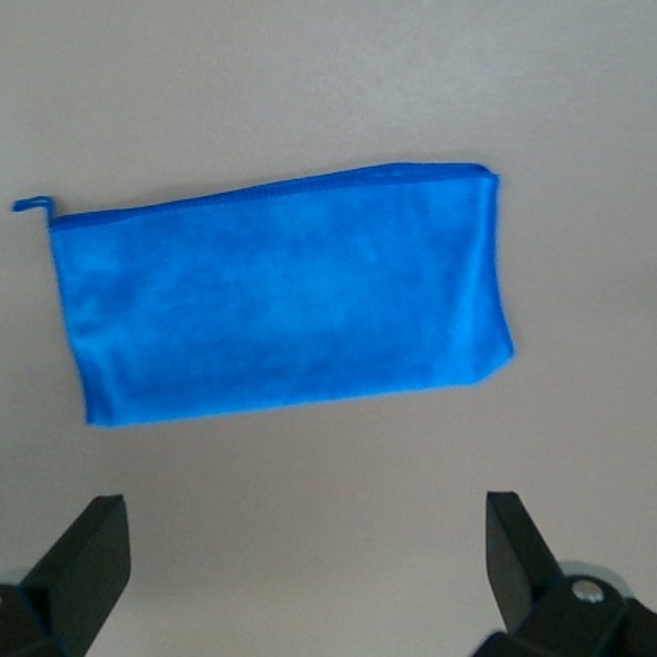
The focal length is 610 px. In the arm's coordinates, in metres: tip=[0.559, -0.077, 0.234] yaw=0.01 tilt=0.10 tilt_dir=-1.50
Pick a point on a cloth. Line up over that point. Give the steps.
Cloth: pixel (345, 284)
Where the gripper would land: (324, 296)
Error right in the picture ≈ 0.013 m
Error up in the picture ≈ 0.008 m
Picture right, in the arm's axes = (cos(yaw), sin(yaw)) = (cos(0.01), sin(0.01)) = (1.000, 0.010)
Picture up, in the arm's axes = (-sin(yaw), cos(yaw)) = (-0.010, 1.000)
Move = error right · picture right + error up · picture up = 0.013 · (1.000, 0.010) + 0.008 · (-0.010, 1.000) = (0.013, 0.008) m
New position = tip + move = (0.559, -0.077) + (0.013, 0.008) = (0.572, -0.069) m
Distance to move = √(0.013² + 0.008²) = 0.015 m
Lined up before the move (within 0.02 m)? 0.015 < 0.02, so yes
